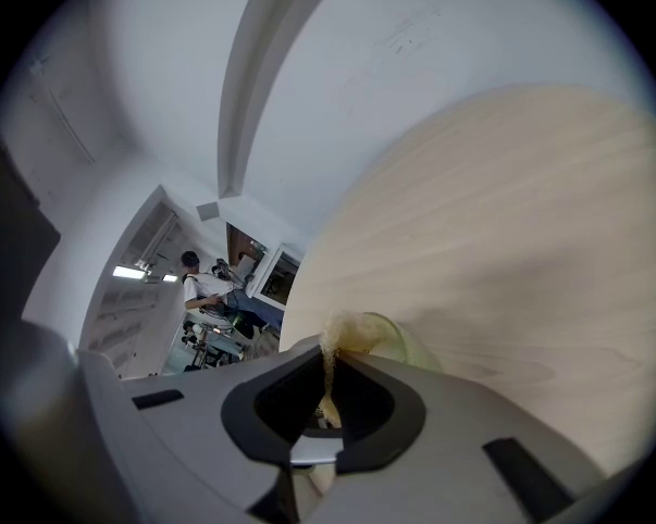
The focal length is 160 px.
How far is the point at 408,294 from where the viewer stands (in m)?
0.212

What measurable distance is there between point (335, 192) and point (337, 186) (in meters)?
0.056

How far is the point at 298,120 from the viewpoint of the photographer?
2.017 feet

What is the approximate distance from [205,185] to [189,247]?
4.550 m

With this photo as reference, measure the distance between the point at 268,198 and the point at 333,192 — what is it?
625 mm

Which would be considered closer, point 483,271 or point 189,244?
point 483,271

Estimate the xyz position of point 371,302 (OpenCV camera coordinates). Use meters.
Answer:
(0.071, 0.067, 0.260)

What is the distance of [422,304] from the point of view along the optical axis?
186 mm

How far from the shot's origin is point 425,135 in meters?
0.384

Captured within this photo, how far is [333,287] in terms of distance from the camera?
0.375 meters

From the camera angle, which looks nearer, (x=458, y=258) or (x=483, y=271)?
(x=483, y=271)

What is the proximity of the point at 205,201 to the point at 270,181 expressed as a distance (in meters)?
0.709

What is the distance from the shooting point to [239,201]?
4.581 feet

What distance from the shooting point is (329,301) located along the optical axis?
35.9cm

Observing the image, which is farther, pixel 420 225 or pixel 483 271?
pixel 420 225

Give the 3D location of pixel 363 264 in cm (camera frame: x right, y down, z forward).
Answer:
(7.4, 0.6, 33.3)

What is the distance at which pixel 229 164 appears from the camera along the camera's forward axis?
1010 millimetres
